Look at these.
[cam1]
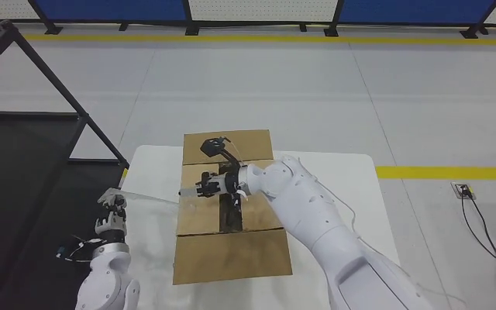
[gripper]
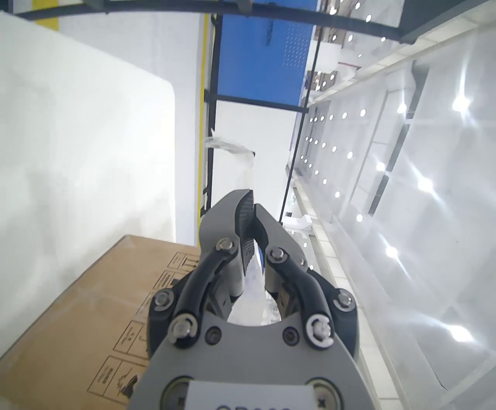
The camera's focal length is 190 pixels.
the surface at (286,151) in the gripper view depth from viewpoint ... 7.5 feet
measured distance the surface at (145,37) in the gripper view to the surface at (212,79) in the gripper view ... 3.7 feet
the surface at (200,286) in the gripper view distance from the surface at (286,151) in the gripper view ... 7.7 feet
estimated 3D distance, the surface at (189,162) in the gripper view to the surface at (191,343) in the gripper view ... 6.9 feet
